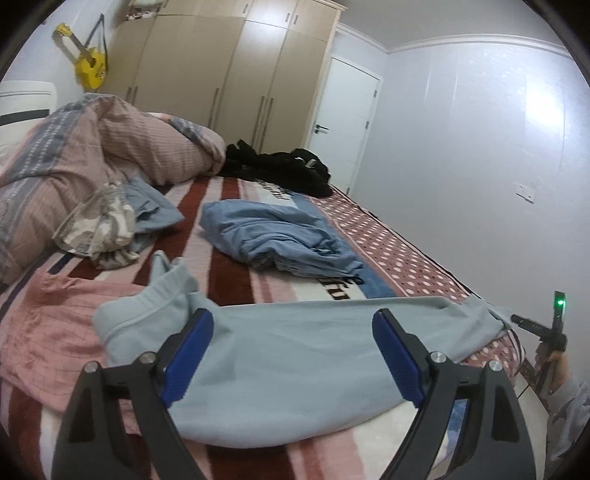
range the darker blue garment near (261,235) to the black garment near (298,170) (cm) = 68.2
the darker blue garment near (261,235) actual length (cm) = 33.7
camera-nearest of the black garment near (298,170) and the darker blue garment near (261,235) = darker blue garment
